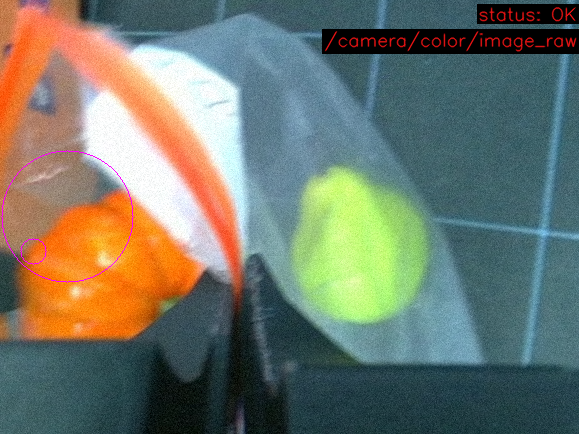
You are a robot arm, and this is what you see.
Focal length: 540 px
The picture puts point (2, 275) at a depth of 18.4 centimeters.
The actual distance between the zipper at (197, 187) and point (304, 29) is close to 25.7 centimeters.
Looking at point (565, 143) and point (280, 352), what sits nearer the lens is point (280, 352).
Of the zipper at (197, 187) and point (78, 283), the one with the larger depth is point (78, 283).
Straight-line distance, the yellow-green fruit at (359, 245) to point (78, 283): 16.9 centimeters.
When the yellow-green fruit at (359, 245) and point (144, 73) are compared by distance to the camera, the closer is point (144, 73).
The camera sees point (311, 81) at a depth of 34.3 centimeters.
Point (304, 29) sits 34.7 centimeters from the camera.
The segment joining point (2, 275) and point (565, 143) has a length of 28.9 centimeters.
